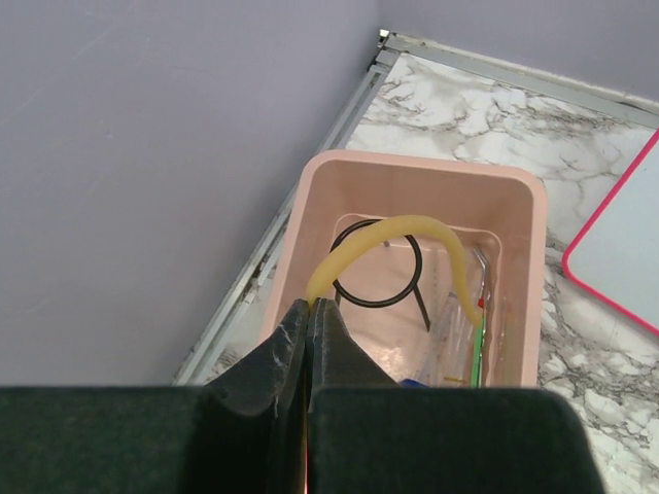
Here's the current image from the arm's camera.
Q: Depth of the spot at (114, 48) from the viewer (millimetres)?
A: approximately 305mm
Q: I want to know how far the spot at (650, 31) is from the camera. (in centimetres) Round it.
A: approximately 47cm
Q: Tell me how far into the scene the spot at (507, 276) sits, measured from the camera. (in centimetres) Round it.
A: approximately 43cm
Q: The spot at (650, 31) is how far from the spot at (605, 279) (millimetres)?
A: approximately 274mm
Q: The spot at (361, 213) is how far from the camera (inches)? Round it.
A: approximately 19in
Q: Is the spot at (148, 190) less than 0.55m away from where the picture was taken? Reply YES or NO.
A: YES
